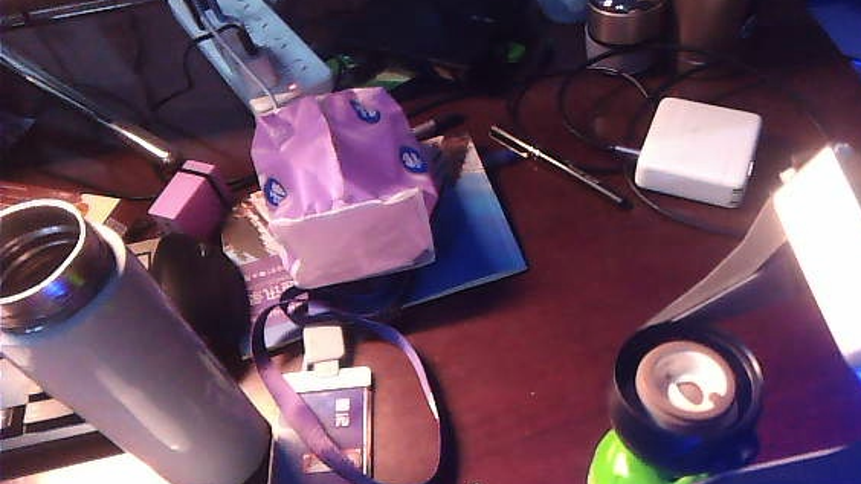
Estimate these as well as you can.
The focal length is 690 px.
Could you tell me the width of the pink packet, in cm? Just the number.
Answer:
12.1
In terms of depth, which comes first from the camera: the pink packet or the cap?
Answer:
cap
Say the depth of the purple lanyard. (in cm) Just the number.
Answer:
42.5
